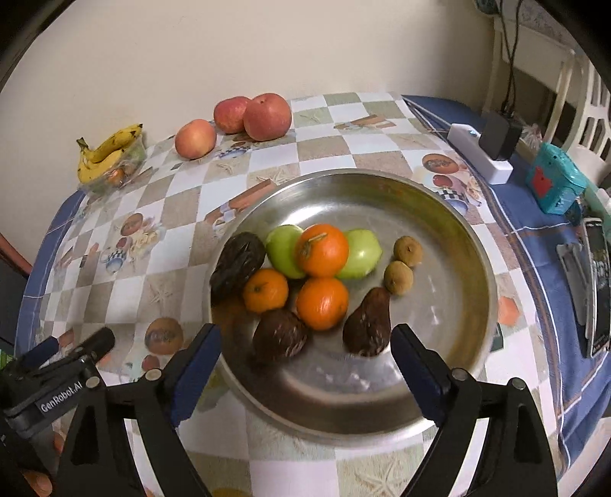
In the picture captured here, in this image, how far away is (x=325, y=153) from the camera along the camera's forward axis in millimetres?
276

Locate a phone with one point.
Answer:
[598,291]

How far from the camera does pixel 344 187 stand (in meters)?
0.226

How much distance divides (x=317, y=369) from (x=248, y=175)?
0.779 feet

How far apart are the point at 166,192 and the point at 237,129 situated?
0.167m

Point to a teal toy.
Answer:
(554,184)

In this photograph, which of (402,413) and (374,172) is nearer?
(402,413)

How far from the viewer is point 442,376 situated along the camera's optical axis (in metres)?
0.066

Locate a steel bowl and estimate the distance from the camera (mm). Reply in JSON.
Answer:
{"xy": [451, 306], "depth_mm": 170}

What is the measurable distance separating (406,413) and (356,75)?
1.781ft

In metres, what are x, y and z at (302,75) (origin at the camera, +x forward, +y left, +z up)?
(0.359, 0.003, 0.375)

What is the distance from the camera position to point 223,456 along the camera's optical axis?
0.437ft

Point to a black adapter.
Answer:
(493, 149)

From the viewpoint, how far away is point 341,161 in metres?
0.264

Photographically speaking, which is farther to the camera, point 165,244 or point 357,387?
point 165,244

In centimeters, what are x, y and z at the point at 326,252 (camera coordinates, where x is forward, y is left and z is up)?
(14.6, -1.4, 0.6)

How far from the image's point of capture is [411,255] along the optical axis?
17.8 cm

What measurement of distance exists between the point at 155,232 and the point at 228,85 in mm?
336

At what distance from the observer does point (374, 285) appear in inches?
7.58

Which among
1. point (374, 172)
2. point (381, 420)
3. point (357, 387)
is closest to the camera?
point (381, 420)

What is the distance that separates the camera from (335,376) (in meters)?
0.161
